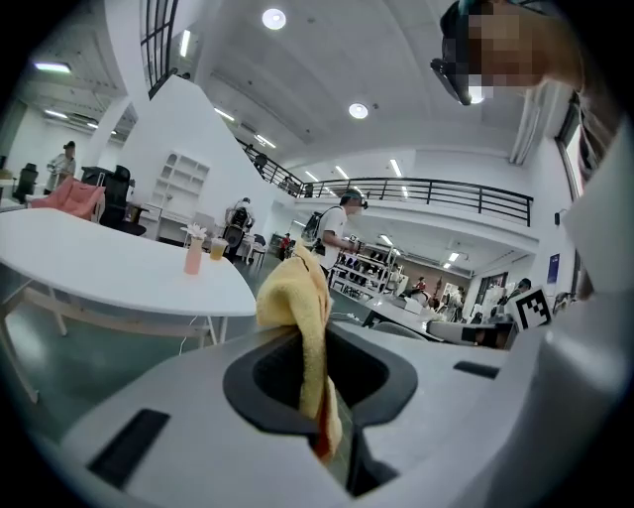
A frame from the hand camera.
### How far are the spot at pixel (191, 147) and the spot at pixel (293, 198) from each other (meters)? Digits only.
4.414

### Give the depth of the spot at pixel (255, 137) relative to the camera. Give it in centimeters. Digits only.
608.2

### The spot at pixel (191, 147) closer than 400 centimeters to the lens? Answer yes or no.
Yes

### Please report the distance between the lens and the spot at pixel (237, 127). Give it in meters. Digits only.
5.367

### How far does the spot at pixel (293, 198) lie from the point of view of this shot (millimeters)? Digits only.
6245

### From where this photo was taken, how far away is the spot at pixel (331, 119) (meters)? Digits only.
4.554

